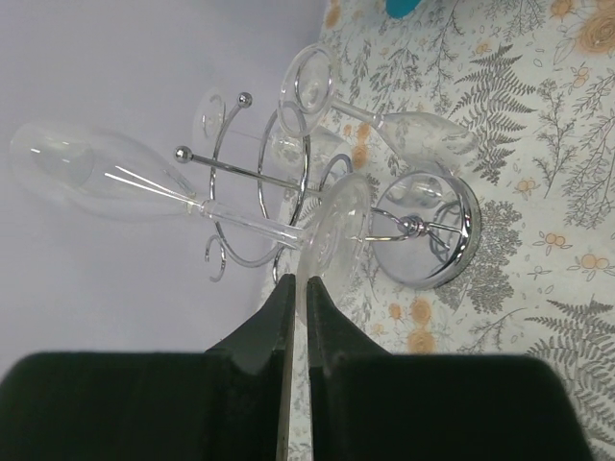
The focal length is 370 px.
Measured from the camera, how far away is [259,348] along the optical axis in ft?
0.261

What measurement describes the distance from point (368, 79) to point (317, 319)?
55.5cm

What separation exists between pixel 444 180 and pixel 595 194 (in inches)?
5.81

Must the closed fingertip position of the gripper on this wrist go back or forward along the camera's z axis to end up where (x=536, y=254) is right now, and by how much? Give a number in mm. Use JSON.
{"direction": "forward", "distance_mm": 212}

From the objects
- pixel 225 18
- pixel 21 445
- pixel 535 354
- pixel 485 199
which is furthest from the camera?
pixel 225 18

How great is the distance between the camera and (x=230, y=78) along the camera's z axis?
0.633 metres

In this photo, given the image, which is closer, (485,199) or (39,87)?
(485,199)

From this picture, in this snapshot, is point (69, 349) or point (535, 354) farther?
point (69, 349)

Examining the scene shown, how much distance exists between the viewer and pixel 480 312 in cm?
39.8

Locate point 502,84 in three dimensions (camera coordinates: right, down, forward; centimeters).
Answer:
(21.3, -16.8, 41.0)

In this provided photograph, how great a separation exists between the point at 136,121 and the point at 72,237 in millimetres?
197

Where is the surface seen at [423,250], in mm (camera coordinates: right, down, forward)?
(134, 17, 441)

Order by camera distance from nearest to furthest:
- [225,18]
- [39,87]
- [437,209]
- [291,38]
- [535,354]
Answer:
[535,354] → [437,209] → [39,87] → [225,18] → [291,38]

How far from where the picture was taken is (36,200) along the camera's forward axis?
20.02 inches

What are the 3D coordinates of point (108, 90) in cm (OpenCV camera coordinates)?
(-29.0, -20.8, 53.2)

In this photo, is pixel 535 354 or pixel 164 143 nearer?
pixel 535 354

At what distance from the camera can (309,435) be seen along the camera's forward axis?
58.1 centimetres

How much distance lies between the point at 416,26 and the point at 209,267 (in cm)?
50.9

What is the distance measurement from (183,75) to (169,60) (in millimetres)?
27

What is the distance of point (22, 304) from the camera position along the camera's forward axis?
0.522m

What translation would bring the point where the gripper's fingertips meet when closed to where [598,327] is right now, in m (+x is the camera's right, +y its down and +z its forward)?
(0.251, 0.061, 0.168)

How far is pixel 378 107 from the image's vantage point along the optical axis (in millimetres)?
555

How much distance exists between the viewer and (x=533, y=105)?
0.381 meters

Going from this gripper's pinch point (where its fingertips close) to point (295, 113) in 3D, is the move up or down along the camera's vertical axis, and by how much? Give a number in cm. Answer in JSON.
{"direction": "up", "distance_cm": 11.3}

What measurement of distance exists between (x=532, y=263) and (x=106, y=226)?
56.8cm

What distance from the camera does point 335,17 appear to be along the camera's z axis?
66.3 centimetres

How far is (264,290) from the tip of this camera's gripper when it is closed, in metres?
0.602
